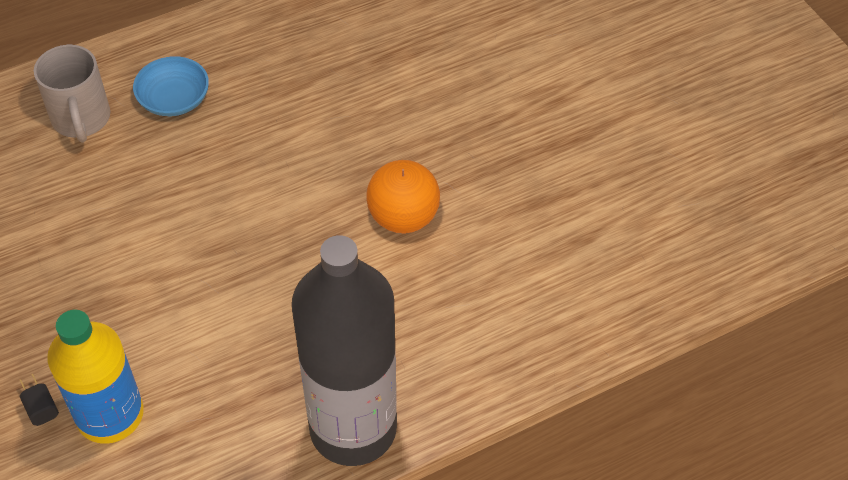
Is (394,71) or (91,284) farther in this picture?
(394,71)

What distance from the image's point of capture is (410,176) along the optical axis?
4.549 ft

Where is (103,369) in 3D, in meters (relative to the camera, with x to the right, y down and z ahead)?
(-0.294, 0.119, 1.190)

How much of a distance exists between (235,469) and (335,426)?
13.1 cm

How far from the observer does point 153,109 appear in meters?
1.502

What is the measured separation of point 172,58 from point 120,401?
48.3 cm

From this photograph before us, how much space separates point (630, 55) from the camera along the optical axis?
1589mm

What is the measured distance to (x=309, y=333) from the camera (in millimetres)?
1087

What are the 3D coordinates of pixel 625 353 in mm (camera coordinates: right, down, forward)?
(210, 118, 1349)

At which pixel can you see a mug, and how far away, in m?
(75, 103), 1.444 m

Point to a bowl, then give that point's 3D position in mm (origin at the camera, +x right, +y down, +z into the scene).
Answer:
(171, 86), at (-302, -183, 1549)

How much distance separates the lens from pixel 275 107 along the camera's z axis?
153.7cm

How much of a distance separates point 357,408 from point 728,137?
1.978 feet

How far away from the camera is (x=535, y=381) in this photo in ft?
4.362

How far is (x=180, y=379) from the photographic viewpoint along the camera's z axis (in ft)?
4.356

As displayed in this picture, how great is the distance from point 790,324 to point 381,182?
3.575 feet

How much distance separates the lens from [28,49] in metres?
2.570

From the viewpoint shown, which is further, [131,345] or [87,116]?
[87,116]

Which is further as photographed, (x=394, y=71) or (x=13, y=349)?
(x=394, y=71)
